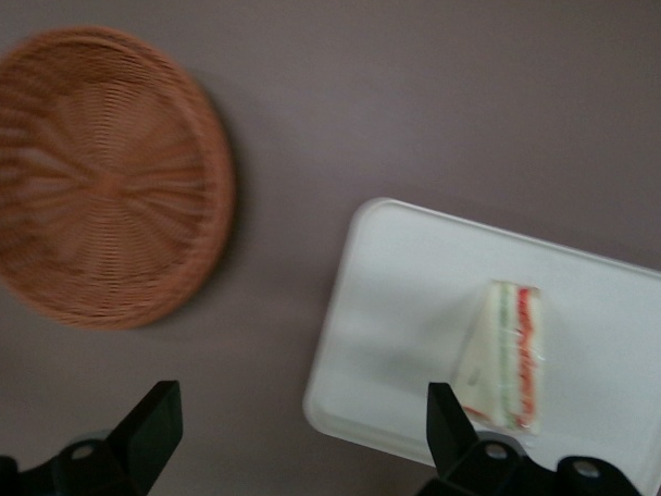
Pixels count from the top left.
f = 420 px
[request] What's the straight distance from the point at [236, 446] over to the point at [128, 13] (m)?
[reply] 0.479 meters
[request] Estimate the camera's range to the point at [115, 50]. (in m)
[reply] 0.399 meters
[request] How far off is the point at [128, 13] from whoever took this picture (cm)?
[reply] 43.6 centimeters
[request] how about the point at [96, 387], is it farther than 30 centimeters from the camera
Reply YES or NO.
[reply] YES
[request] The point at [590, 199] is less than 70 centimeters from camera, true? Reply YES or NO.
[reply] YES
